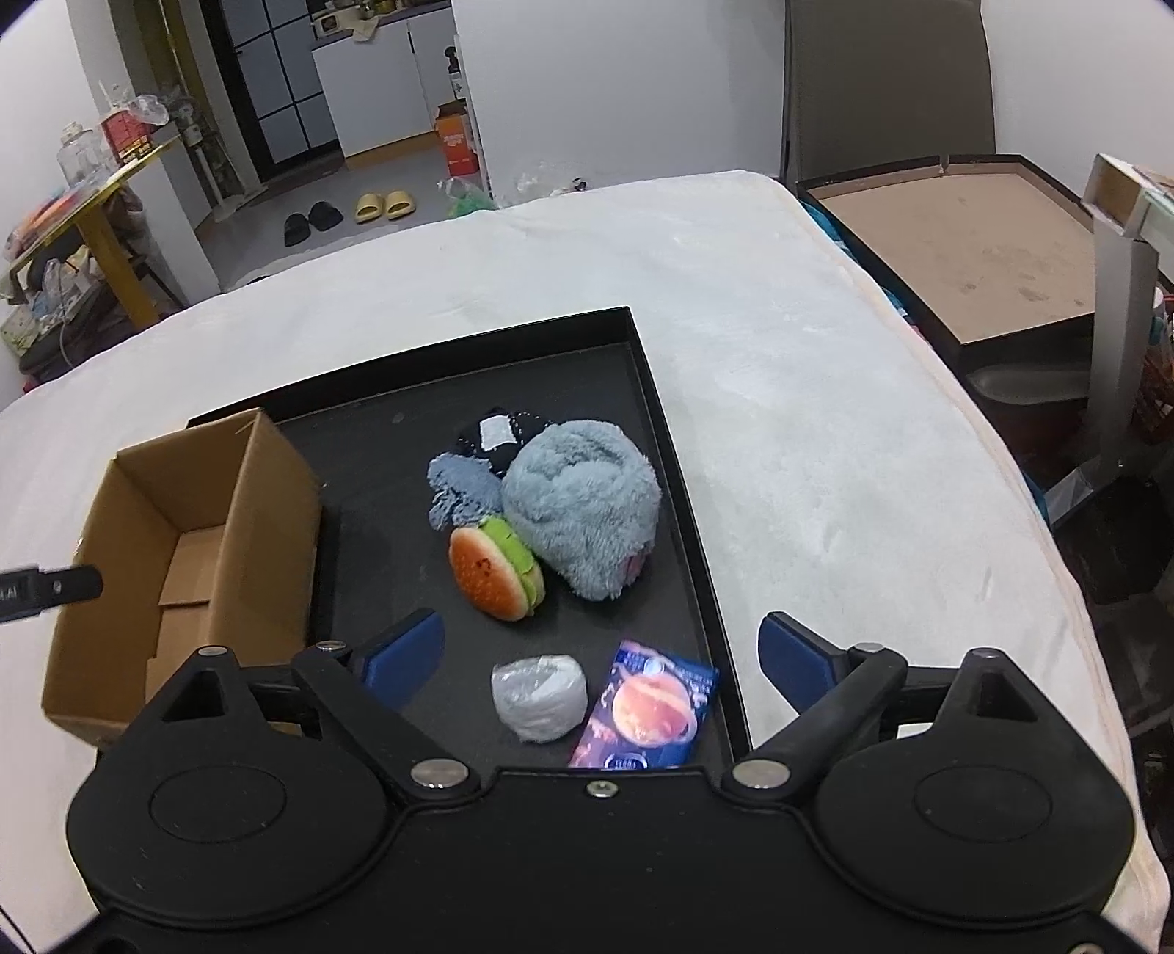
Question: Can the hand, opened 100 millimetres, get around the fluffy light-blue plush seen at (580,492)? Answer yes or no.
Answer: Yes.

Question: What's the straight distance from the black tray seen at (368,425) over to the fluffy light-blue plush seen at (580,492)? Roughly is fine. Write numbers in words.
Answer: Two hundred twenty-one millimetres.

Question: Which is closer: the fluffy light-blue plush seen at (580,492), the black tray seen at (368,425)?
Answer: The fluffy light-blue plush.

Question: How far is the plush hamburger from me, looking through this camera? Roughly is fine. Write numbers in words.
Answer: Two hundred sixty-two millimetres.

